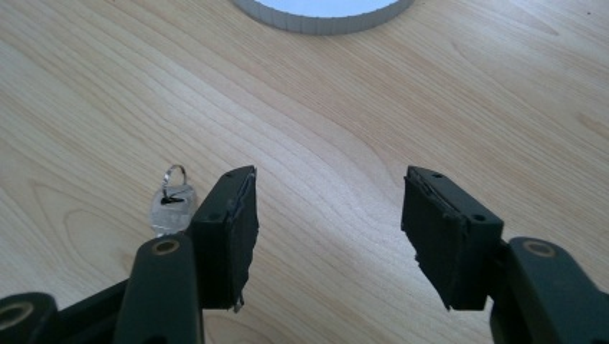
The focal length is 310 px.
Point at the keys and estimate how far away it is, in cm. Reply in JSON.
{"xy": [173, 208], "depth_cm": 17.3}
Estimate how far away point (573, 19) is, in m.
0.219
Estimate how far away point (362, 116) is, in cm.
19.6
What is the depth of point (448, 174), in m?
0.185
